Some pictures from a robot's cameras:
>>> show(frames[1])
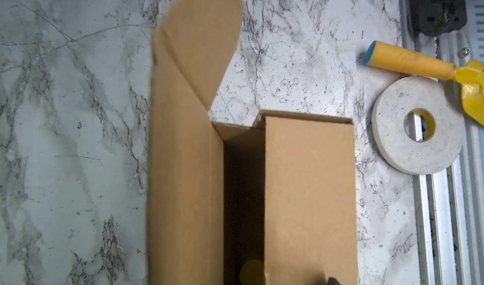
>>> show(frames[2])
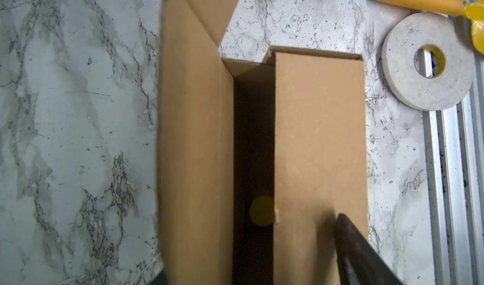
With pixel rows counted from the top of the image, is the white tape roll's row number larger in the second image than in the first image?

no

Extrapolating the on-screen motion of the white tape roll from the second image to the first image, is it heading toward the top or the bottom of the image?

the bottom

